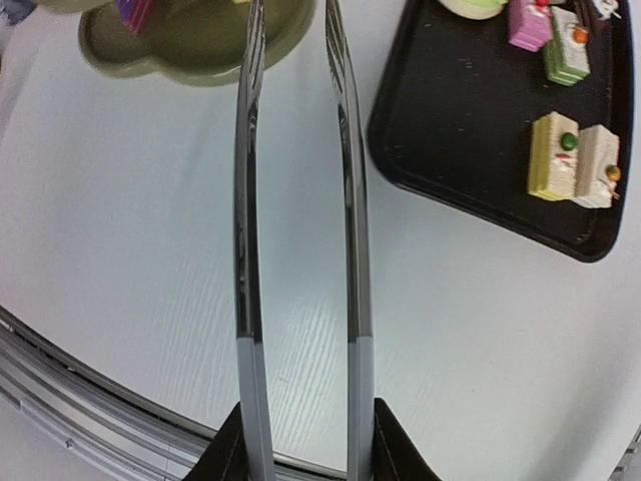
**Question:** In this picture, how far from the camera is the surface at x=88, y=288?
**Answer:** about 0.278 meters

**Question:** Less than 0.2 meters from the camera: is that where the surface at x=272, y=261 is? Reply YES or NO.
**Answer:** NO

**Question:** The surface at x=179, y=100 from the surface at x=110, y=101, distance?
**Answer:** about 0.078 meters

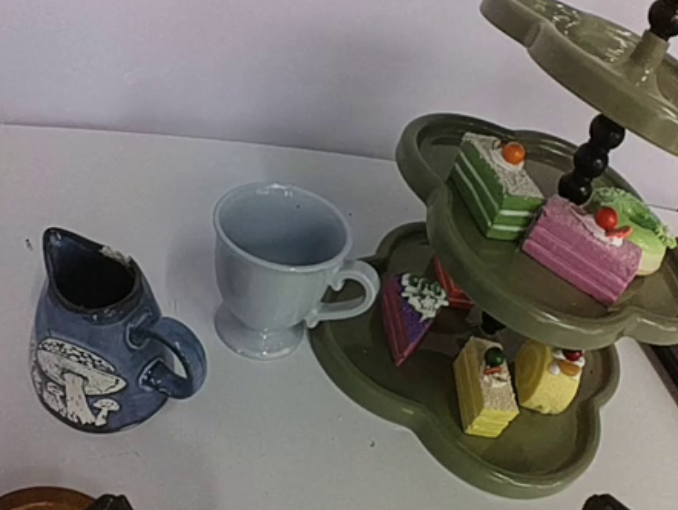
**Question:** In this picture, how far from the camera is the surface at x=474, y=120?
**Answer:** about 0.387 meters

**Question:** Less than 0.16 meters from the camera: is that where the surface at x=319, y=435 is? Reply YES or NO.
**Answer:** NO

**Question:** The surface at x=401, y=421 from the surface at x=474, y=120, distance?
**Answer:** about 0.231 meters

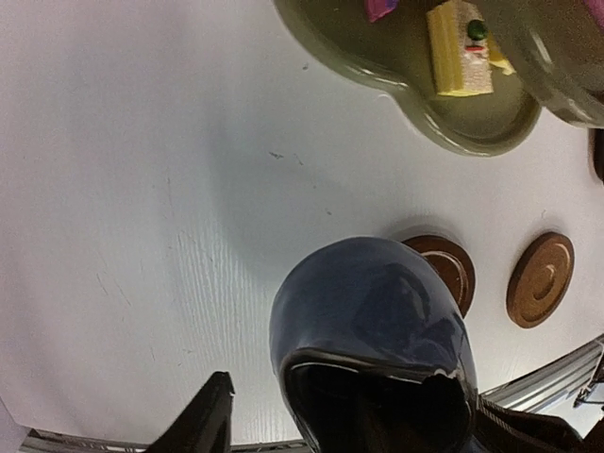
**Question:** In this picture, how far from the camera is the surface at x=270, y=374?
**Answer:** about 0.247 meters

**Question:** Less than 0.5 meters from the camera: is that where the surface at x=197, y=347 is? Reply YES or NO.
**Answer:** YES

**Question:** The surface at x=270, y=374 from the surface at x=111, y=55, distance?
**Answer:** about 0.269 meters

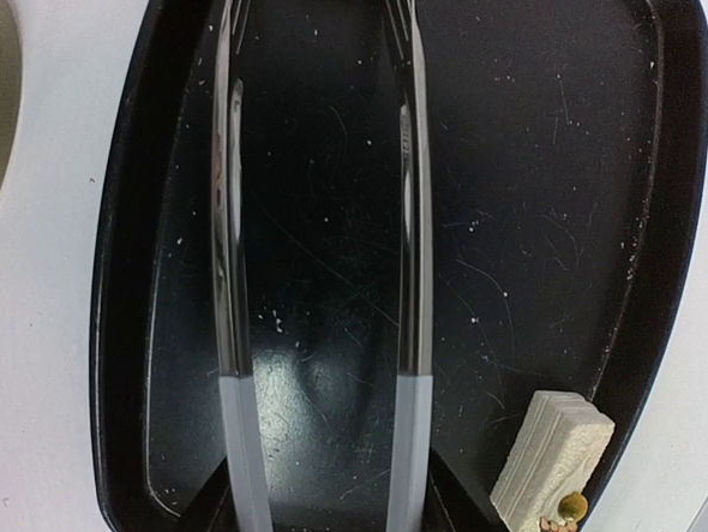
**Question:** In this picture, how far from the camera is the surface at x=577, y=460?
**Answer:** about 0.146 meters

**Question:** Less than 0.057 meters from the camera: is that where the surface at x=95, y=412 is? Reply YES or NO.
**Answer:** NO

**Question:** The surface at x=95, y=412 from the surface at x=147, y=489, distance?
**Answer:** about 0.061 meters

